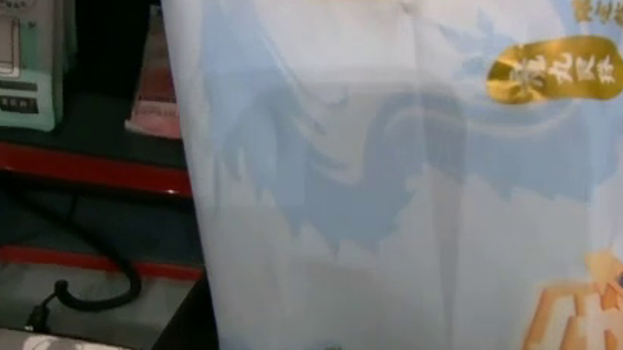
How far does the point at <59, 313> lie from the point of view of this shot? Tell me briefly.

The depth of the point at <59, 313> is 110.6 cm.

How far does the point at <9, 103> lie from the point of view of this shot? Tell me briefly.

The depth of the point at <9, 103> is 70.8 cm.

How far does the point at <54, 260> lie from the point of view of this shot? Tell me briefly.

The depth of the point at <54, 260> is 110.5 cm.

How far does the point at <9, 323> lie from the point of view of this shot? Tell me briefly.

The depth of the point at <9, 323> is 109.3 cm.

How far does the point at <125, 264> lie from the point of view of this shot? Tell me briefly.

The depth of the point at <125, 264> is 109.2 cm.

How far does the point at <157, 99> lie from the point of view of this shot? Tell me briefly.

The depth of the point at <157, 99> is 73.7 cm.

